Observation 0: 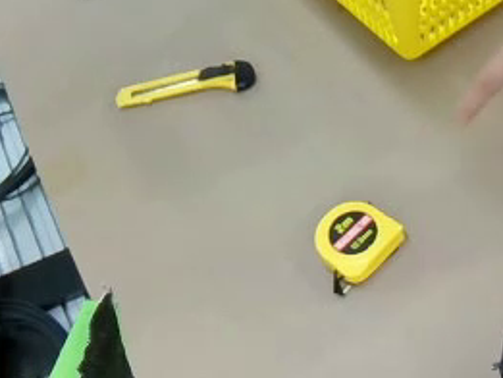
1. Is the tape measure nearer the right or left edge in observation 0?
Right.
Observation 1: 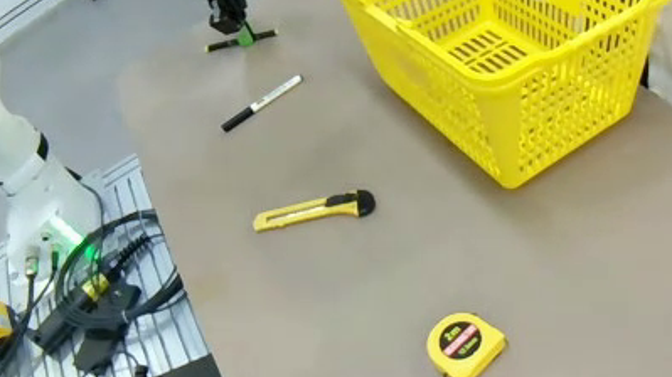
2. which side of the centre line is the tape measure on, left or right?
Right.
